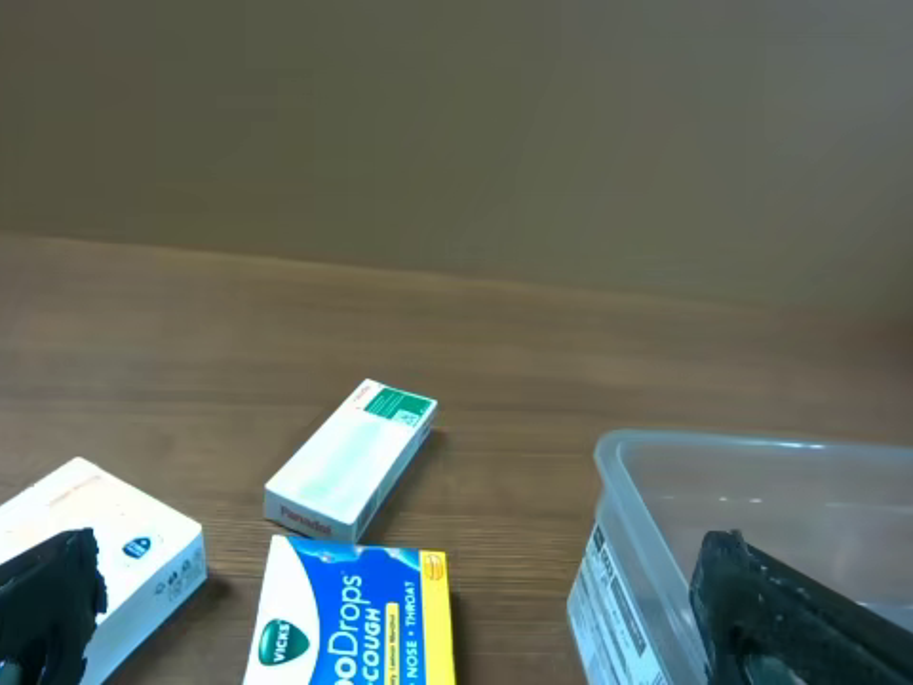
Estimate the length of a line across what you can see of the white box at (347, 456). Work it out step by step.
True size ≈ 5.1 cm
Edges: (313, 434), (391, 486)
Size in pixels = √((391 - 313)² + (486 - 434)²) = 94 px
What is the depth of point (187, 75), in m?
0.518
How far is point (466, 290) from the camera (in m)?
0.603
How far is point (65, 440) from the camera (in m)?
0.349
